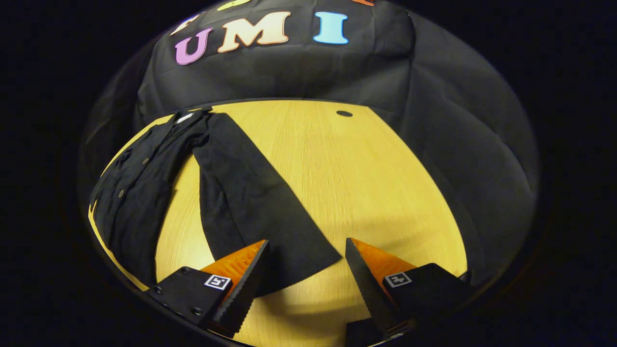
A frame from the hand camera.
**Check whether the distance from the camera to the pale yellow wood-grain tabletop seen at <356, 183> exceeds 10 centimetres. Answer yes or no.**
yes

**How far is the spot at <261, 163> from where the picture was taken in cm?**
24.5 centimetres

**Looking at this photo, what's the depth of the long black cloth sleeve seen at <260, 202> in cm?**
19.9 centimetres

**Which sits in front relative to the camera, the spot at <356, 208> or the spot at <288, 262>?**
the spot at <288, 262>

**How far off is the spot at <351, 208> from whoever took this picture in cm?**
20.2 centimetres

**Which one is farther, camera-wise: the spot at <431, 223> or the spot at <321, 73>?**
the spot at <321, 73>

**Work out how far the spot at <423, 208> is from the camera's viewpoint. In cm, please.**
20.8 centimetres

